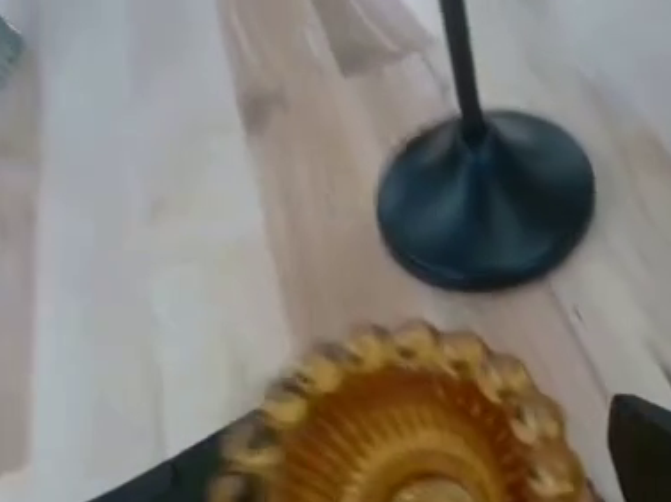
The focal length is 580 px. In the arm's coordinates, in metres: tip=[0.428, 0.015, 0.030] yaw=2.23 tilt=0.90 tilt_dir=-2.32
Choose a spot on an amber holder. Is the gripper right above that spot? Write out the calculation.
Amber holder: at (409, 426)
Spot straight below the gripper: (484, 474)
Gap right in the picture ≈ -0.006 m
Gap up in the picture ≈ -0.011 m (as if seen from straight overhead; perspective puts the point's pixel above the landing spot)
Picture right, in the arm's axes = (cos(yaw), sin(yaw)) = (cos(2.23), sin(2.23)) = (-0.612, 0.790)
Picture up, in the arm's axes = (-sin(yaw), cos(yaw)) = (-0.790, -0.612)
Move = gap right × picture right + gap up × picture up = -0.006 × (-0.612, 0.790) + (-0.011) × (-0.790, -0.612) = (0.012, 0.002) m
Target = tip + move = (0.428, 0.015) + (0.012, 0.002) = (0.440, 0.017) m
Length of the move = √(0.012² + 0.002²) = 0.012 m
Lined up (within 0.02 m)? 0.012 < 0.02, so yes
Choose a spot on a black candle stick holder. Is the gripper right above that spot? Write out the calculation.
Black candle stick holder: at (487, 188)
Spot straight below the gripper: (484, 474)
Gap right in the picture ≈ 0.007 m
Gap up in the picture ≈ 0.076 m
Picture right, in the arm's axes = (cos(yaw), sin(yaw)) = (cos(2.23), sin(2.23)) = (-0.612, 0.790)
Picture up, in the arm's axes = (-sin(yaw), cos(yaw)) = (-0.790, -0.612)
Move = gap right × picture right + gap up × picture up = 0.007 × (-0.612, 0.790) + 0.076 × (-0.790, -0.612) = (-0.064, -0.041) m
Target = tip + move = (0.428, 0.015) + (-0.064, -0.041) = (0.364, -0.026) m
Length of the move = √((-0.064)² + (-0.041)²) = 0.076 m
Lined up (within 0.02 m)? 0.076 ≥ 0.02, so no
